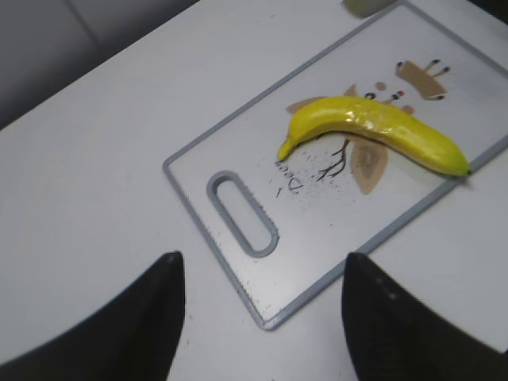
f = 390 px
Could you tell me how far to the left or right the banana located at (379, 122) is from the fingers? right 4.7 inches
20 inches forward along the gripper axis — would that still leave it short of the banana located at (379, 122)? no
